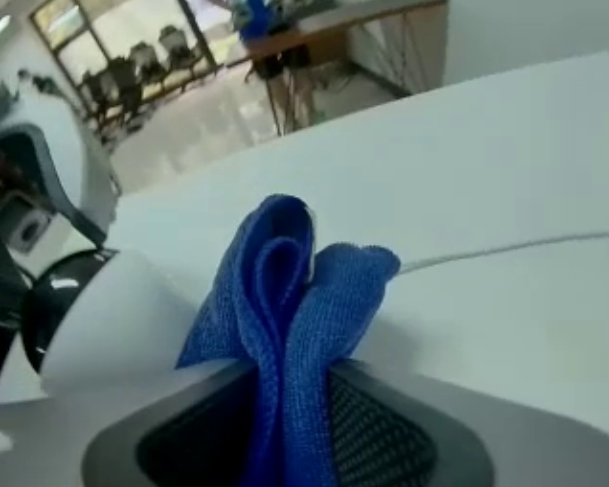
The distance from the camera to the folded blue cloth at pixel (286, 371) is 100 mm.
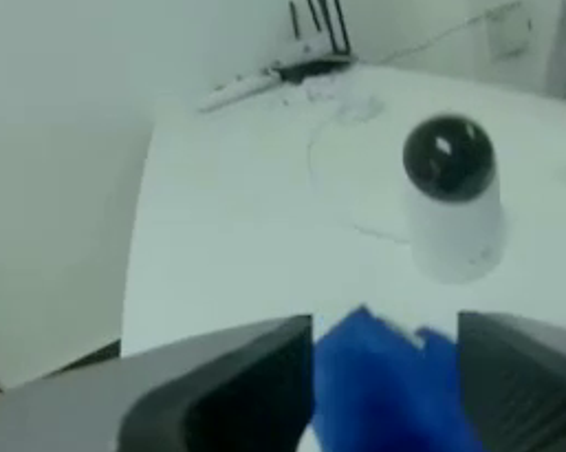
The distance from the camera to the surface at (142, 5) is 789 mm.
